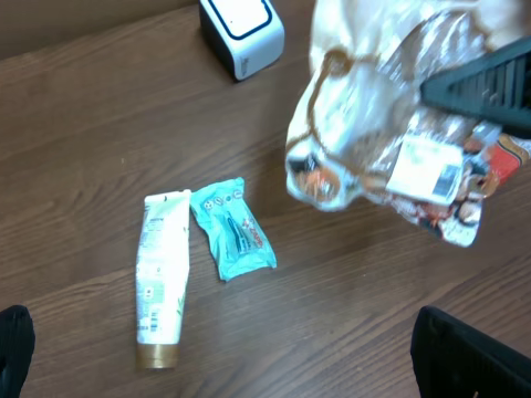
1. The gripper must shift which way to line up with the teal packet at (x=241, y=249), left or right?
right
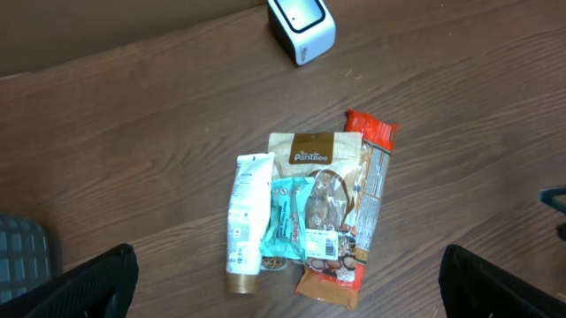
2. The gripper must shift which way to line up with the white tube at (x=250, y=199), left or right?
left
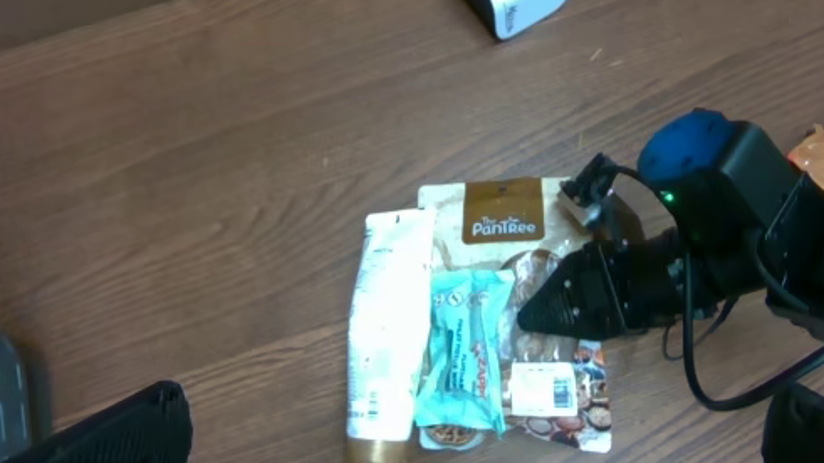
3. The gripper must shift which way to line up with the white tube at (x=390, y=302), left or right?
left
